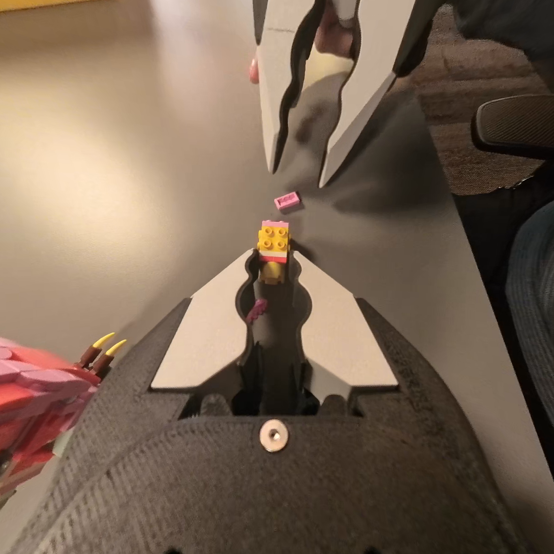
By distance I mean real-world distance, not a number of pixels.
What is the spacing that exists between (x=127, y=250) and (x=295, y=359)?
0.129m

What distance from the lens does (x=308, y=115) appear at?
0.621 feet

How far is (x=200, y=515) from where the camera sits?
0.040 m

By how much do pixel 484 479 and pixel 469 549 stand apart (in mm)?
16

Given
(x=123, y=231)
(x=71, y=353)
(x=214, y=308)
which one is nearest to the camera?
(x=214, y=308)

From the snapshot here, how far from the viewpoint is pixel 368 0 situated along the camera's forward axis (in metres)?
0.110

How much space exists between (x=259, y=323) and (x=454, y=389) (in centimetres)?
11.9

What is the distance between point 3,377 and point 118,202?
0.134 m

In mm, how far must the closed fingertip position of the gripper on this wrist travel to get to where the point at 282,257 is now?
18

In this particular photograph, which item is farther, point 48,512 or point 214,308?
point 214,308

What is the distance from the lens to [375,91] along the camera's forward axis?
122 millimetres

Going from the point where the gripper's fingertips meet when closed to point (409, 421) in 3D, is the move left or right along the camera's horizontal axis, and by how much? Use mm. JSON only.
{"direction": "right", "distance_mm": 32}

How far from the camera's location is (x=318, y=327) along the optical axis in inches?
3.24

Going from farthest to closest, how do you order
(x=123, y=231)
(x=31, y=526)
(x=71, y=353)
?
(x=123, y=231) > (x=71, y=353) > (x=31, y=526)

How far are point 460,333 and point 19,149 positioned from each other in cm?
33.5

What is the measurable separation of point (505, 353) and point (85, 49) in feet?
1.310

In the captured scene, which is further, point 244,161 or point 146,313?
point 244,161

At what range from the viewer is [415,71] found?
3.690 feet

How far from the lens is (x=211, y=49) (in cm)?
20.9

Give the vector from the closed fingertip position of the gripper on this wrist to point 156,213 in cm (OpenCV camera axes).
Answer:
(-8.5, -2.9, 1.0)

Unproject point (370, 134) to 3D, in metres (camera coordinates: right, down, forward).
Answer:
(0.075, -0.114, 0.185)

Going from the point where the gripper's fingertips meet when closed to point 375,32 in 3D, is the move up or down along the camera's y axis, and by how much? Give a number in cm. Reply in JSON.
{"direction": "up", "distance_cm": 10.4}

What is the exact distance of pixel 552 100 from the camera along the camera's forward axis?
0.282 m

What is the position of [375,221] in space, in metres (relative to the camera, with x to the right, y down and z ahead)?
(0.069, -0.039, 0.163)

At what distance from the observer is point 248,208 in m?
0.165

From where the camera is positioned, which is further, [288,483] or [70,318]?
[70,318]

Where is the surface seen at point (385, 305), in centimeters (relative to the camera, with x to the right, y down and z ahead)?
(6.8, 1.8, 14.7)
